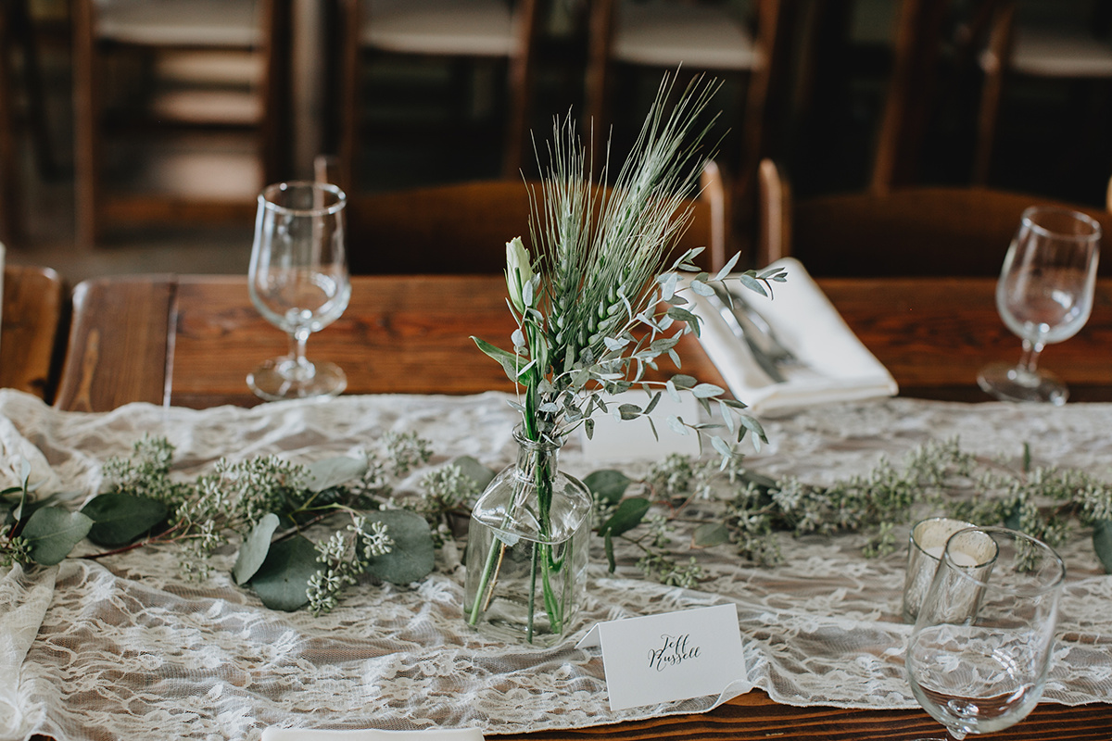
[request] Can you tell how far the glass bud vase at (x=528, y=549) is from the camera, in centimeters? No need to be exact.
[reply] It's roughly 97 cm from the lens.
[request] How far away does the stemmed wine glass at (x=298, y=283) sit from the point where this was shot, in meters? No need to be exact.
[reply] Approximately 1.23 m.
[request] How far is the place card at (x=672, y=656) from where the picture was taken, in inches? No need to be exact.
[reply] It's about 39 in away.
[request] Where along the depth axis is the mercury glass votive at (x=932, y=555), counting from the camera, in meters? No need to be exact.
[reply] Estimated at 1.04 m.
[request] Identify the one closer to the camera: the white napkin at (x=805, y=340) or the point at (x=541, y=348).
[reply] I'd say the point at (x=541, y=348).
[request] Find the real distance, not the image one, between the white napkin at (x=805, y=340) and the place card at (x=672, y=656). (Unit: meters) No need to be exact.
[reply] Around 0.44 m, point to point.
